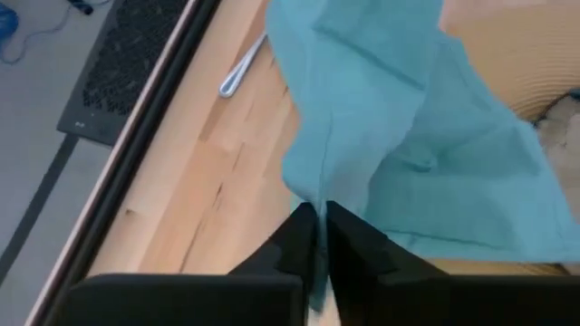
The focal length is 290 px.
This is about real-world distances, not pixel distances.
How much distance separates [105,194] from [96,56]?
0.480 metres

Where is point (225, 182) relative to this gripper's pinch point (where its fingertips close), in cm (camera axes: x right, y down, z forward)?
(-8.4, -0.1, 21.2)

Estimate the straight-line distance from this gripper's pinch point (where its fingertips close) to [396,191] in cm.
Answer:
18.3

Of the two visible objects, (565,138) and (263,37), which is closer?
(565,138)

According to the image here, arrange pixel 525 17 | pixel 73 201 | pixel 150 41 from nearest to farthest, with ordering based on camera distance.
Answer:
1. pixel 525 17
2. pixel 150 41
3. pixel 73 201

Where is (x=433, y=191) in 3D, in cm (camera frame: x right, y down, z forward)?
(12.9, 2.4, 26.6)

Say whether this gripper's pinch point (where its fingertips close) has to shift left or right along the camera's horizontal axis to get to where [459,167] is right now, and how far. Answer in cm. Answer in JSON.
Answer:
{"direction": "right", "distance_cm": 14.4}

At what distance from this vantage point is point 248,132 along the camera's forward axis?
330 mm

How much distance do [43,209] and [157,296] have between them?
1588 millimetres

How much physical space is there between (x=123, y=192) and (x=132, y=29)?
48.9cm

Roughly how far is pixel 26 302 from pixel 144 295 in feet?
5.285

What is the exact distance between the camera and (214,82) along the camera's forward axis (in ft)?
1.144

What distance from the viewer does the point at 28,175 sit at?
4.176 feet

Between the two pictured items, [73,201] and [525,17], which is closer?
[525,17]

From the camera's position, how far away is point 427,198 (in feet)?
0.874

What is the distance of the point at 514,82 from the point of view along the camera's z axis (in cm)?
29.9

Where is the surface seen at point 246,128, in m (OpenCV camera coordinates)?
(-0.052, -0.042, 0.331)

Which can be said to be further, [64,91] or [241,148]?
[64,91]

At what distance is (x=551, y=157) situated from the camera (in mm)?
268

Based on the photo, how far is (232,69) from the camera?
1.145ft

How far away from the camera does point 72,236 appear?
32.5 centimetres

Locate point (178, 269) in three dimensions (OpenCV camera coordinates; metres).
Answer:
(-0.121, 0.110, 0.309)

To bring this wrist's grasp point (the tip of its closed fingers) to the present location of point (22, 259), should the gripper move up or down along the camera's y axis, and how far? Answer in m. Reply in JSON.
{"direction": "down", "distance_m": 0.366}

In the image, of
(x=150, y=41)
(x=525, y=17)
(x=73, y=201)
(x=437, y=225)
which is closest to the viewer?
(x=437, y=225)

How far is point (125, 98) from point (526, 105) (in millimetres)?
673

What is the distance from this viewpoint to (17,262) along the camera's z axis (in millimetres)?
1194

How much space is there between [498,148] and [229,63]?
0.296 m
